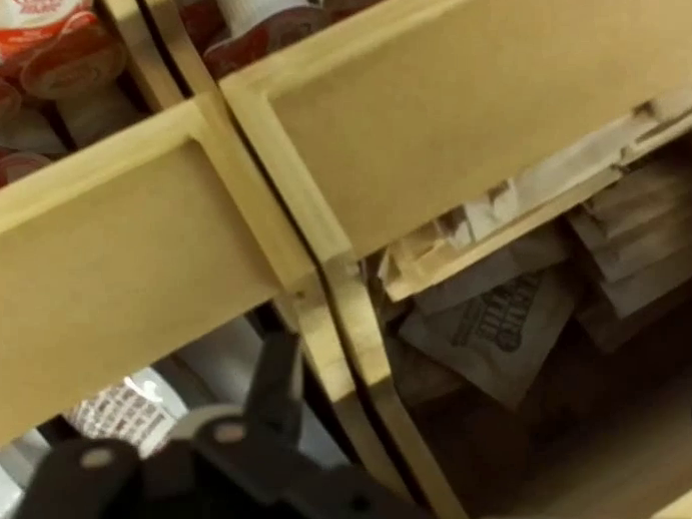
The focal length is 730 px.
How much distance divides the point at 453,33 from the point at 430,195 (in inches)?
1.67

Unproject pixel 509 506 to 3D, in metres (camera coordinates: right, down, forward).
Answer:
(0.054, 0.081, 0.237)

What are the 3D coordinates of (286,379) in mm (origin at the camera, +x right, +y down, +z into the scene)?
(-11, 22, 137)

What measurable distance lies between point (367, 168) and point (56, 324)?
0.08 metres

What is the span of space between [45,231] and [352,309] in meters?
0.07

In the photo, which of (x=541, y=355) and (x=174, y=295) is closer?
(x=174, y=295)

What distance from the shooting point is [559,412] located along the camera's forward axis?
0.29 metres

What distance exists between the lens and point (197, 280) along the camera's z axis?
0.534ft

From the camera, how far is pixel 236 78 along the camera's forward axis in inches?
6.65

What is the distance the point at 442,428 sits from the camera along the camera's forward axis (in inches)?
11.26

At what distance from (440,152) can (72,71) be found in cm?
14.1

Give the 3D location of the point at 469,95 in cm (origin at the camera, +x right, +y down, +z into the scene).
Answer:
(2.9, -3.9, 17.5)

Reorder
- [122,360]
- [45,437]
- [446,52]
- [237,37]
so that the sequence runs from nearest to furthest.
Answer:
[122,360] → [446,52] → [45,437] → [237,37]

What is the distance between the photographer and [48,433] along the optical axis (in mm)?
203

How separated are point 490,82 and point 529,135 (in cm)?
1.6

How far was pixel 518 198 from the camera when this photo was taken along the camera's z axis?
0.18 metres

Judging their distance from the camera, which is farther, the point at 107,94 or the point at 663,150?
the point at 107,94

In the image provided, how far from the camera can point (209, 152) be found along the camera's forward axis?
0.17 metres

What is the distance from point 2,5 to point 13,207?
0.08m

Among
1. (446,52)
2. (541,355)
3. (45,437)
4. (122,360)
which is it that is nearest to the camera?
(122,360)

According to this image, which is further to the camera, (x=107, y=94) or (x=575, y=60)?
(x=107, y=94)

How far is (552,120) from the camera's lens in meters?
0.17

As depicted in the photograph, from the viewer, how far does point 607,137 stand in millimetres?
182
